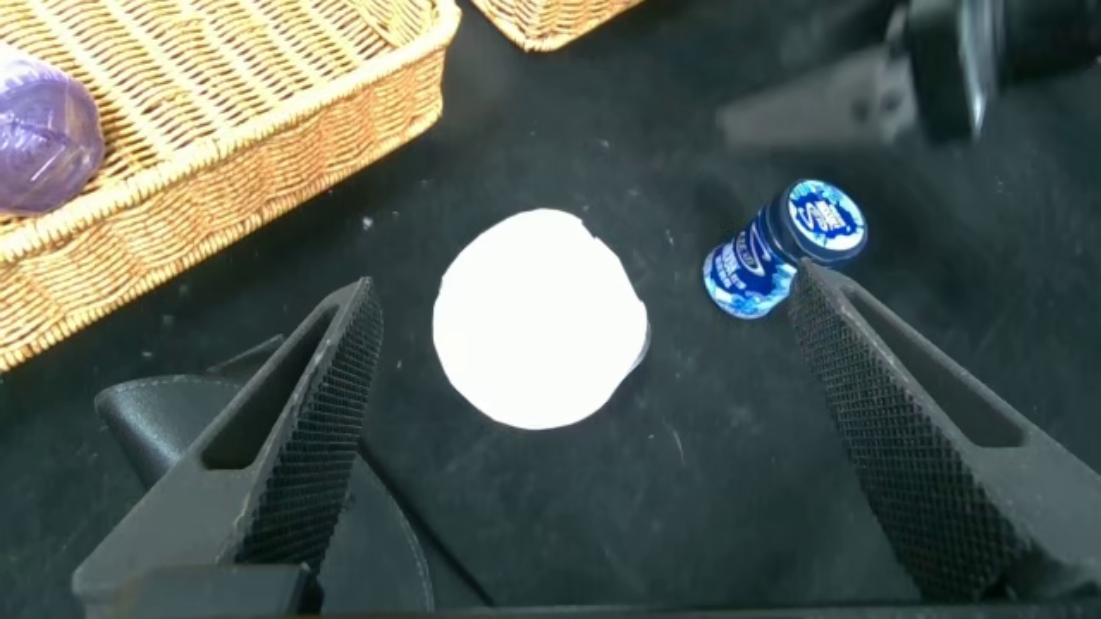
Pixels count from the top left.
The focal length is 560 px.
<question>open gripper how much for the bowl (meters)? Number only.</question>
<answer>0.102</answer>
